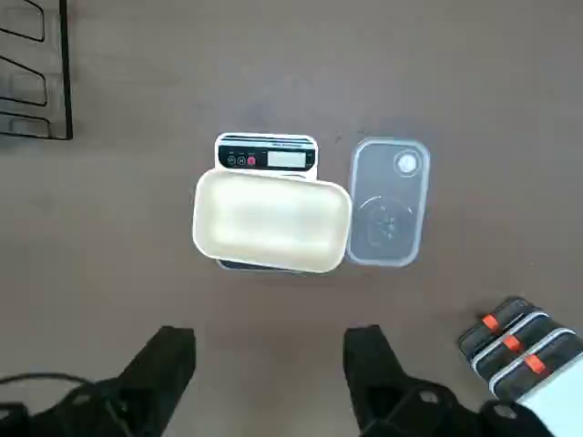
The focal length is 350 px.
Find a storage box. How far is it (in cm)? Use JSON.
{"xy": [528, 360], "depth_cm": 45.2}
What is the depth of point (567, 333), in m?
0.454
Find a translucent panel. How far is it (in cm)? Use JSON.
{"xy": [387, 214], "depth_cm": 53.5}
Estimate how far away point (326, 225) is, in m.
0.504
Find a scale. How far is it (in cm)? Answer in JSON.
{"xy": [266, 155], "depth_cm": 50.7}
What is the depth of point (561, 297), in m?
0.554
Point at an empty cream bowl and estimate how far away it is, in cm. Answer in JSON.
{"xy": [271, 223], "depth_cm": 51.1}
